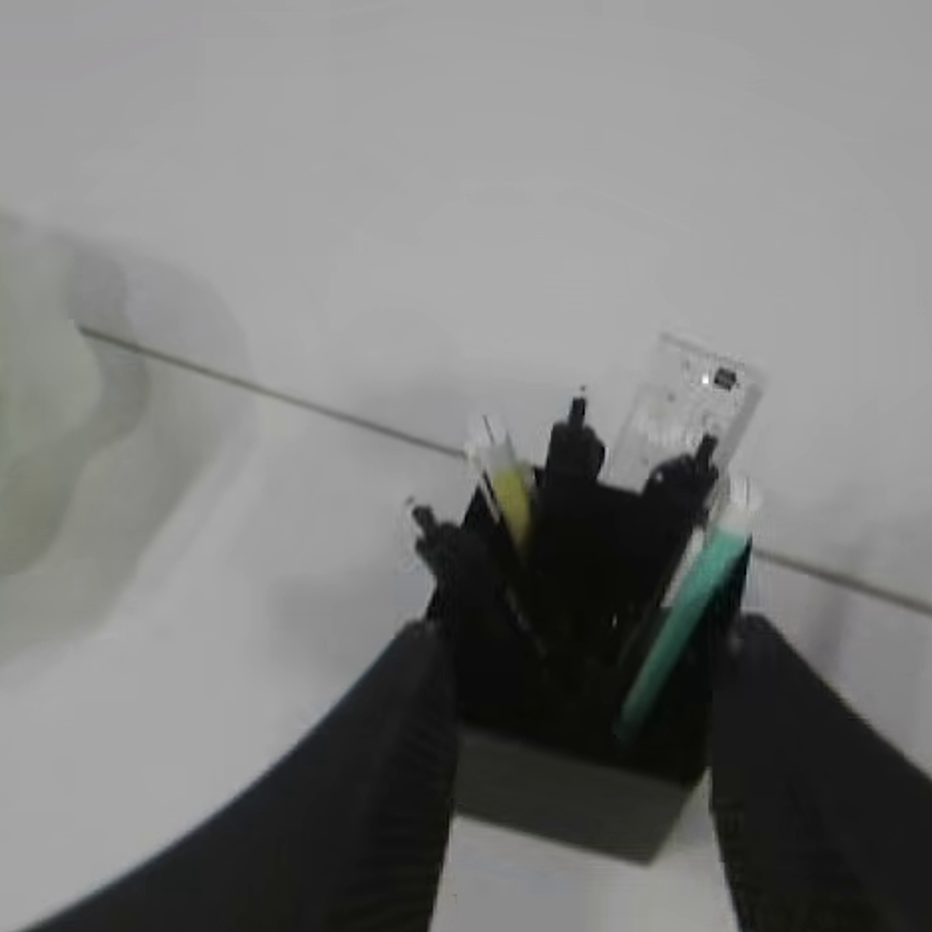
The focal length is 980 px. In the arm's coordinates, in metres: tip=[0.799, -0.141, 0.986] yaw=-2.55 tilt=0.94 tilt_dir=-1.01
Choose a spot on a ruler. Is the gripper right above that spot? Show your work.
Ruler: pixel (691, 408)
Where the gripper would land: (540, 858)
Error right in the image ≈ 0.034 m
Error up in the image ≈ 0.090 m
Image right, in the arm's axes = (cos(yaw), sin(yaw)) = (cos(-2.55), sin(-2.55)) = (-0.830, -0.558)
Image up, in the arm's axes = (-sin(yaw), cos(yaw)) = (0.558, -0.830)
Move = error right · image right + error up · image up = 0.034 · (-0.830, -0.558) + 0.090 · (0.558, -0.830) = (0.022, -0.094) m
Goal = tip + move = (0.799, -0.141) + (0.022, -0.094) = (0.821, -0.235) m
Length of the move = √(0.022² + (-0.094)²) = 0.097 m
Lined up (within 0.02 m)? 0.097 ≥ 0.02, so no
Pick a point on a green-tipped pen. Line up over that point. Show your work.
Green-tipped pen: pixel (673, 621)
Where the gripper would land: (540, 858)
Error right in the image ≈ 0.033 m
Error up in the image ≈ 0.050 m
Image right, in the arm's axes = (cos(yaw), sin(yaw)) = (cos(-2.55), sin(-2.55)) = (-0.830, -0.558)
Image up, in the arm's axes = (-sin(yaw), cos(yaw)) = (0.558, -0.830)
Move = error right · image right + error up · image up = 0.033 · (-0.830, -0.558) + 0.050 · (0.558, -0.830) = (0.001, -0.060) m
Goal = tip + move = (0.799, -0.141) + (0.001, -0.060) = (0.800, -0.201) m
Length of the move = √(0.001² + (-0.060)²) = 0.060 m
Lined up to begin with (within 0.02 m)? 0.060 ≥ 0.02, so no
